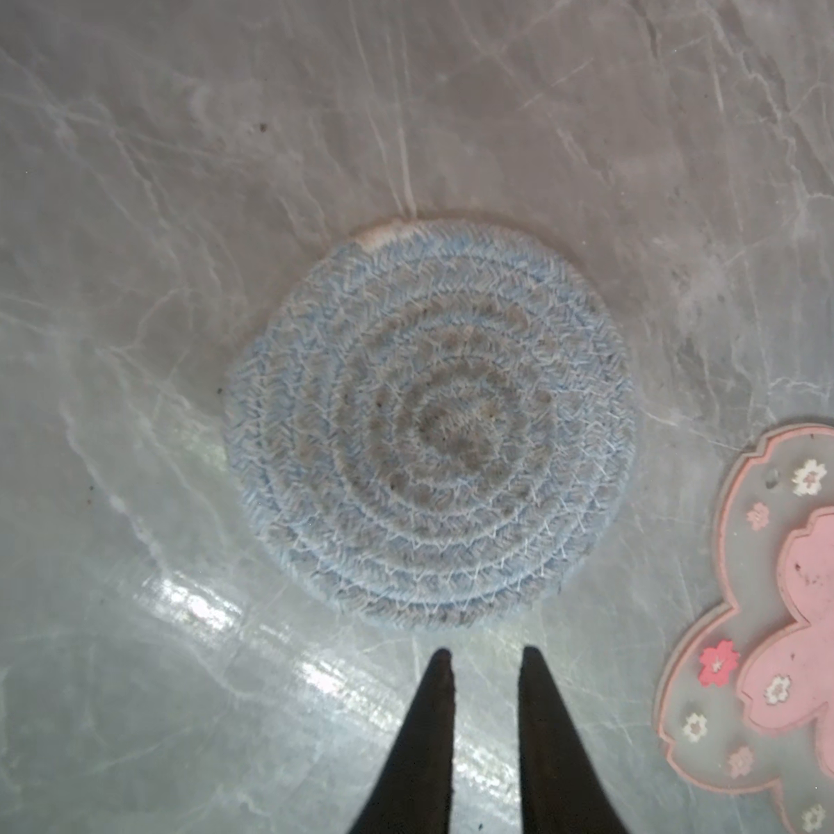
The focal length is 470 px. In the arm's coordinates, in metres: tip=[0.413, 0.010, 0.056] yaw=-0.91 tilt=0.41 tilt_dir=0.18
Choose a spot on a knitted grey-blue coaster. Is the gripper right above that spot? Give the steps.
Knitted grey-blue coaster: pixel (431, 392)
Spot straight below the gripper: (456, 585)
Offset right in the picture ≈ -0.006 m
Offset up in the picture ≈ 0.051 m
Picture right, in the arm's axes = (cos(yaw), sin(yaw)) = (cos(-0.91), sin(-0.91)) = (0.614, -0.790)
Picture up, in the arm's axes = (-sin(yaw), cos(yaw)) = (0.790, 0.614)
Move = offset right × picture right + offset up × picture up = -0.006 × (0.614, -0.790) + 0.051 × (0.790, 0.614) = (0.037, 0.036) m
New position = tip + move = (0.413, 0.010) + (0.037, 0.036) = (0.450, 0.046) m
Distance to move = √(0.037² + 0.036²) = 0.052 m
Lined up (within 0.02 m)? 0.052 ≥ 0.02, so no
